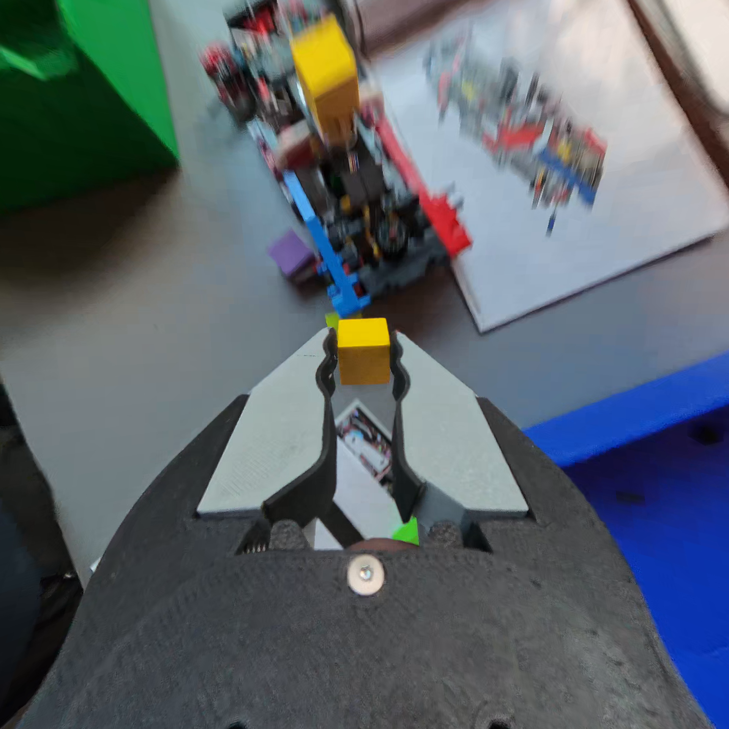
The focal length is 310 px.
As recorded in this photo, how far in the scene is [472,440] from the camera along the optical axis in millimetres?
80

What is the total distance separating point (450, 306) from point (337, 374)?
102 millimetres

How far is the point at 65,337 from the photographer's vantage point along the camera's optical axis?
0.259 meters

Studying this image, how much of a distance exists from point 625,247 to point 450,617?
0.285 m

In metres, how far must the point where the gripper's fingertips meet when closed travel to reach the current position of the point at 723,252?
0.281

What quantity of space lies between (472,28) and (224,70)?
0.635 ft

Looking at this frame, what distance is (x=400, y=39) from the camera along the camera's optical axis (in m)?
0.243

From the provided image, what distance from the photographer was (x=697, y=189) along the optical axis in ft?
0.733

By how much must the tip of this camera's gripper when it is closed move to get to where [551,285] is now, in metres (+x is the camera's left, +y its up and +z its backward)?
(-0.141, 0.046, -0.077)

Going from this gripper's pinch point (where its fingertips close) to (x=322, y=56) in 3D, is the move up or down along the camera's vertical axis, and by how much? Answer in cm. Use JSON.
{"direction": "up", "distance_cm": 13.8}

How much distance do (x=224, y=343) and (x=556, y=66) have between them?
1.099 feet

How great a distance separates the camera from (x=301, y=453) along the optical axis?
0.075m

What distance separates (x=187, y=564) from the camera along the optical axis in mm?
54

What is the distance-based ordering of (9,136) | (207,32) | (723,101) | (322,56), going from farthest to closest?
(207,32) → (723,101) → (9,136) → (322,56)

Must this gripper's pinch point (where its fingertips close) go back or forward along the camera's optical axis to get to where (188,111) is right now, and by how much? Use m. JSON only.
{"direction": "forward", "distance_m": 0.107}

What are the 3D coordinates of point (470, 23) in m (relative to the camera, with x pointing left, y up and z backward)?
(-0.083, 0.266, -0.238)

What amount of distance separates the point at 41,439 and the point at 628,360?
47.2cm

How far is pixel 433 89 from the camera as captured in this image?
0.785 ft

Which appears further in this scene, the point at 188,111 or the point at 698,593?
the point at 188,111

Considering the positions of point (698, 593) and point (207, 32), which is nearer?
point (698, 593)

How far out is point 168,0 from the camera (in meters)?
0.264

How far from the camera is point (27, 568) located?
220 mm

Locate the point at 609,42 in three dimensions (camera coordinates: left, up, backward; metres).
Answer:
(-0.185, 0.243, -0.231)

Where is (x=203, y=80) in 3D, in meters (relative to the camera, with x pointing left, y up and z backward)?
(0.136, 0.241, -0.259)

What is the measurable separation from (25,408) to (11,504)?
77 mm

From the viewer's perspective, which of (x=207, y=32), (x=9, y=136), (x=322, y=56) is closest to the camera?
(x=322, y=56)
